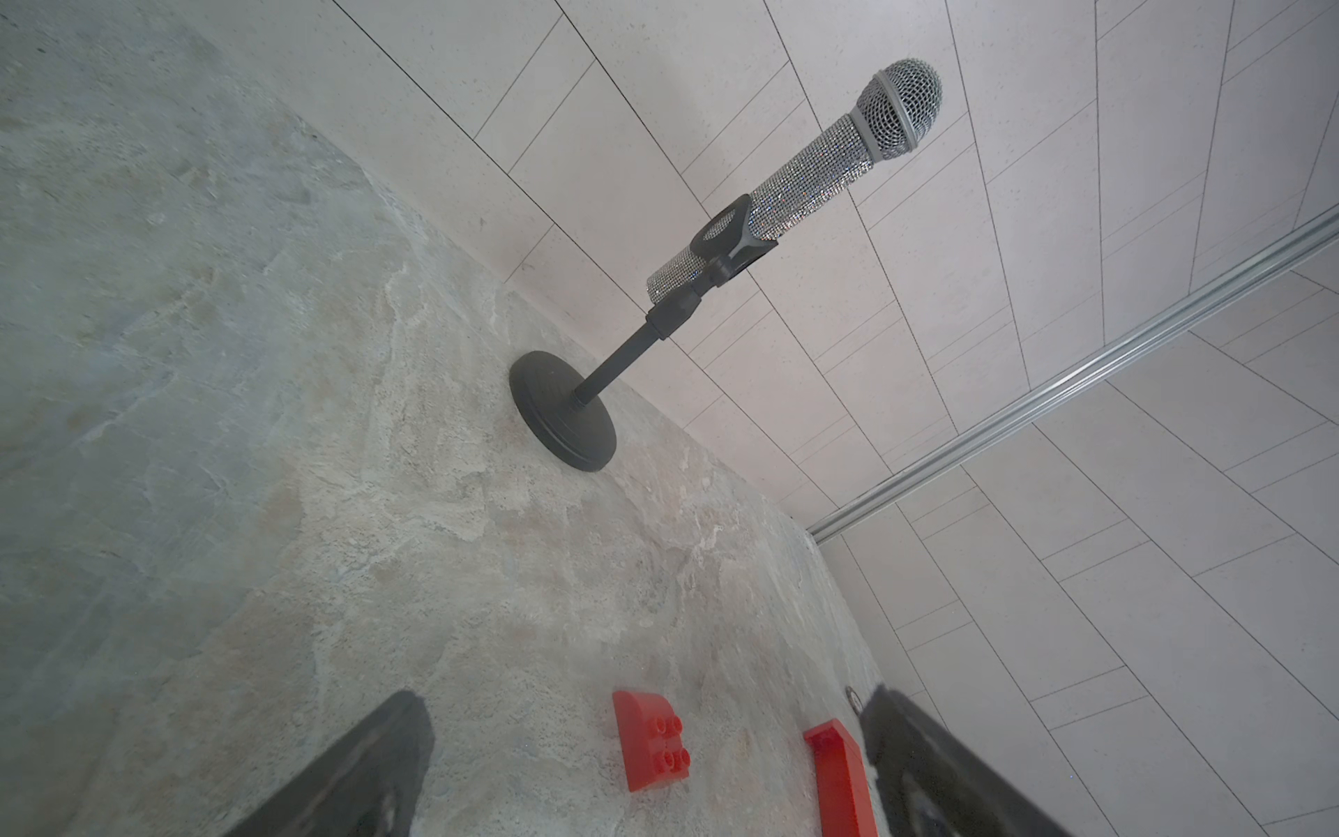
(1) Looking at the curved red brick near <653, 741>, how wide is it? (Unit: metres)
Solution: Around 0.036 metres.
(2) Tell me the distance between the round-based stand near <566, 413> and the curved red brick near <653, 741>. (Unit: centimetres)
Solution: Around 21.9 centimetres.
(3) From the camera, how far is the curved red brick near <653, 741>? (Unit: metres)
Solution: Around 0.247 metres.
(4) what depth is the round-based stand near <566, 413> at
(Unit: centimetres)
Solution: Around 37.0 centimetres.
